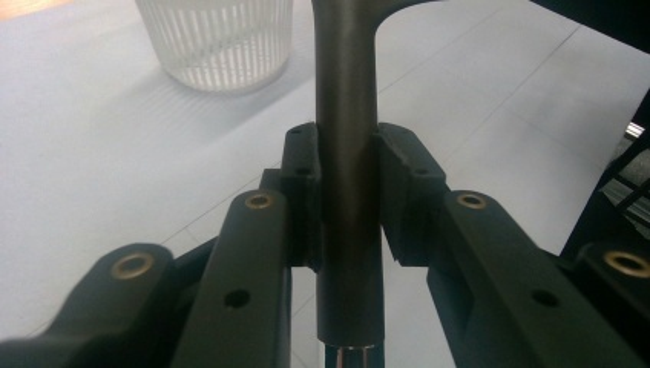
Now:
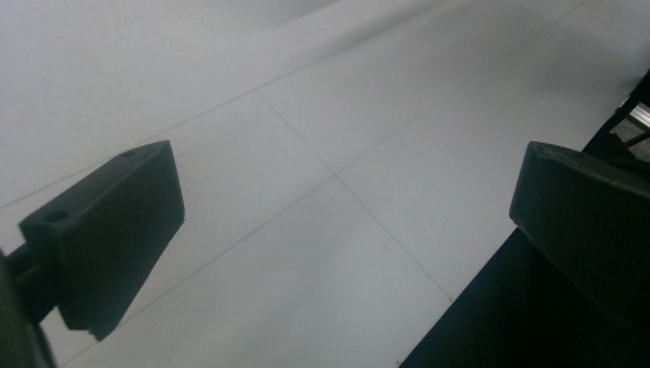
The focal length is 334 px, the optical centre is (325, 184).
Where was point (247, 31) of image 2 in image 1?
[180, 152]
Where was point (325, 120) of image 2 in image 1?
hidden
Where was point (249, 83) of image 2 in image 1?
[179, 220]
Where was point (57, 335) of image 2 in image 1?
out of view
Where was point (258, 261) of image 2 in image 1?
out of view
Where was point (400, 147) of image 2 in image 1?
hidden
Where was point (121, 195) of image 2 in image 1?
on the gripper
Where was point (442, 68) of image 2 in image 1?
hidden
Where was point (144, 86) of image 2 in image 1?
[56, 244]
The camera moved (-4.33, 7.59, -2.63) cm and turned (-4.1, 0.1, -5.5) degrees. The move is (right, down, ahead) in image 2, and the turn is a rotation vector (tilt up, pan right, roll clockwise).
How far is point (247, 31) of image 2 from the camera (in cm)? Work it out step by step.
In image 1: (180, 152)
Lens distortion: small
Without the rotation = (180, 152) rotated by (4.1, -0.1, 5.5) degrees = (183, 114)
Shift in y = 114 - 31 = 83 px
Pixels from centre = 114 - 184 = -70 px
Depth = (focal length * move down - pixels from centre * move ahead) / shift = (334 * 7.59 - (-70) * (-2.63)) / 83 = (2535.06 - 184.1) / 83 = 2350.96 / 83 = 28.3 cm
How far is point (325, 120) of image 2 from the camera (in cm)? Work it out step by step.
In image 1: hidden, so can't triangulate
Depth ≈ 25.0 cm
